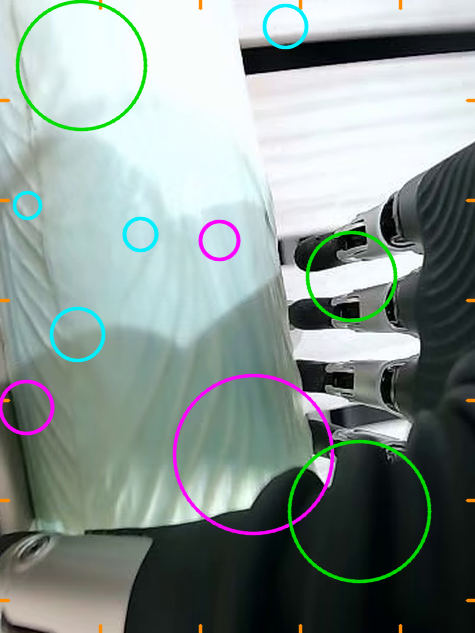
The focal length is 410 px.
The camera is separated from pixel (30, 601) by 68 millimetres.
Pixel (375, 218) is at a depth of 128 millimetres.
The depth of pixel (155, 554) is 66 millimetres.
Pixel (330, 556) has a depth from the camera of 52 millimetres.
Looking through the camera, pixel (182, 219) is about 99 millimetres away.
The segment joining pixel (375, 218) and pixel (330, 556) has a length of 100 millimetres.
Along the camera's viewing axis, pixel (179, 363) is 95 millimetres out.
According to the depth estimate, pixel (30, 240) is 91 millimetres from the camera.
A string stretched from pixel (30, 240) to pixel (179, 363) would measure 44 millimetres.
